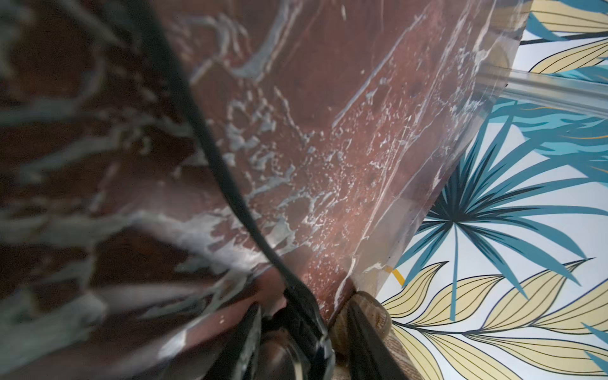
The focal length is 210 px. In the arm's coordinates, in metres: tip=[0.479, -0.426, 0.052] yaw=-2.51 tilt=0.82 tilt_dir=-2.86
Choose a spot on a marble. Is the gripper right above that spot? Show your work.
Marble: at (345, 97)
Spot straight below the gripper: (272, 274)
Error right in the image ≈ 0.044 m
Error up in the image ≈ 0.072 m
Image right, in the arm's axes = (cos(yaw), sin(yaw)) = (cos(-2.51), sin(-2.51)) = (-0.807, -0.590)
Image up, in the arm's axes = (-sin(yaw), cos(yaw)) = (0.590, -0.807)
Move = error right * image right + error up * image up = 0.044 * (-0.807, -0.590) + 0.072 * (0.590, -0.807) = (0.007, -0.084) m
Target = tip + move = (0.479, -0.426) + (0.007, -0.084) = (0.486, -0.510) m
Length of the move = sqrt(0.007^2 + (-0.084)^2) = 0.084 m
Lined up (within 0.02 m)? 0.084 >= 0.02, so no
